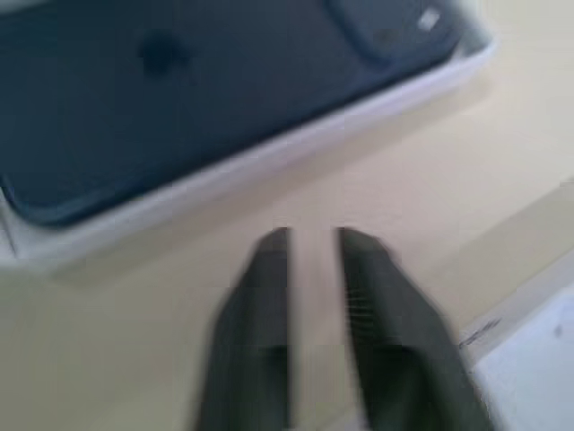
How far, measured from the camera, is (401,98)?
129 millimetres

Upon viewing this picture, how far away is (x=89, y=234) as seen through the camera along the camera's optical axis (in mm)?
102

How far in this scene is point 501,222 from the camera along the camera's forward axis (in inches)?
5.11

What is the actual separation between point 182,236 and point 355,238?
5.6 cm

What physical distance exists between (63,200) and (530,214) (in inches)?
6.27

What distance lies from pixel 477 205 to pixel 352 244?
7.6cm

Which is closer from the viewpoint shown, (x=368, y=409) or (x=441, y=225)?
(x=368, y=409)

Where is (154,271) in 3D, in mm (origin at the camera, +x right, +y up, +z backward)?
(-39, -17, -107)

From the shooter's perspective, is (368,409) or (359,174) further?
(359,174)

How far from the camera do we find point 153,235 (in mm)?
110

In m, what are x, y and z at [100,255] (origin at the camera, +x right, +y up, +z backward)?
(-0.055, -0.012, -0.107)

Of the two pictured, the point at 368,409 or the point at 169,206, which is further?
the point at 169,206

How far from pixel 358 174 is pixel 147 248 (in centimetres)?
7.6

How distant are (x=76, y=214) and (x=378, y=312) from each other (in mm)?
86

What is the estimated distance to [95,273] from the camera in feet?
0.348

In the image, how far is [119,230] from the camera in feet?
0.347

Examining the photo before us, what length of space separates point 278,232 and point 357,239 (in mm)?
20

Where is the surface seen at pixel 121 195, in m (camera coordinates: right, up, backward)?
(-0.047, 0.006, -0.102)

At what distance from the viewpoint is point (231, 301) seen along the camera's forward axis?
6.9 centimetres

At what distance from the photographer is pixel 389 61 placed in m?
0.121

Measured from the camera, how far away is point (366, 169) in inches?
5.10
